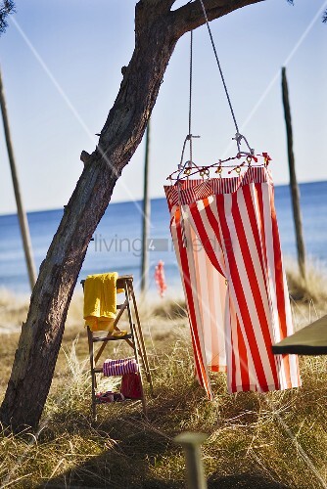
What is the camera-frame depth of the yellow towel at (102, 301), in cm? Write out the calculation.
Edge pixels: (101, 273), (99, 331)
Actual size parallel to the image plane ≈ 37.8 cm
Apparent size = √((101 − 99)² + (331 − 273)²) = 58 px
Focal length ≈ 780 px
Depth = focal length × actual size / apparent size = 780 × 37.8 / 58 = 508.3 cm
